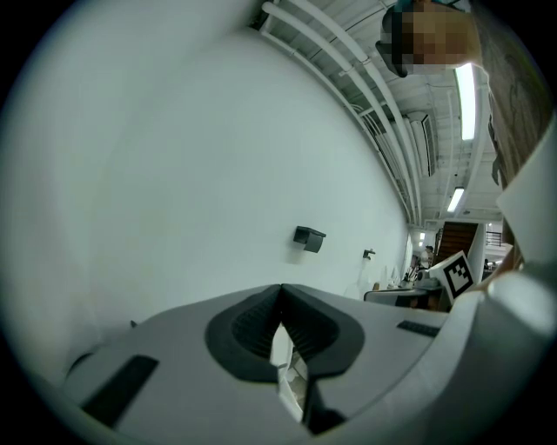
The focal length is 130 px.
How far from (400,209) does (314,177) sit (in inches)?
130.45

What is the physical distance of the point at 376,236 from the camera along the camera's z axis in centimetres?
160.3

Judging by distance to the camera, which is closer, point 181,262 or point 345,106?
point 181,262

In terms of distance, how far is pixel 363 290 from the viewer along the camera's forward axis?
1482mm

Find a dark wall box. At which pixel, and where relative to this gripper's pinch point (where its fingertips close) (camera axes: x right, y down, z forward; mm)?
[309,238], offset (168, 45, 624)

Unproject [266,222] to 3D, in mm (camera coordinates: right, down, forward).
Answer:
(-63, 9, 705)

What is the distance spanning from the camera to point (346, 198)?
111.4 centimetres

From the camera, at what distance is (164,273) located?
44.9 centimetres

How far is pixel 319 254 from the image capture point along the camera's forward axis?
94.5cm

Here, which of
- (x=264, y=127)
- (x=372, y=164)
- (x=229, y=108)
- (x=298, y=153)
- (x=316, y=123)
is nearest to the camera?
(x=229, y=108)

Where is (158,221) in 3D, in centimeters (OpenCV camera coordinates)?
(-50.0, -0.1, 44.0)

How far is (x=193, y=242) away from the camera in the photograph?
520 mm

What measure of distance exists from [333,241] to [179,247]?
1.038m

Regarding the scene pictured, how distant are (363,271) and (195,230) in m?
1.793

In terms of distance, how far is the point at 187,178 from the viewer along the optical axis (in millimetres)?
494

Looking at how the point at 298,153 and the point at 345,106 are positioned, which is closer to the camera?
the point at 298,153

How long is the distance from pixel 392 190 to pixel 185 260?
3.225 m

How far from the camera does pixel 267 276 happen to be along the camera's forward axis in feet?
2.369
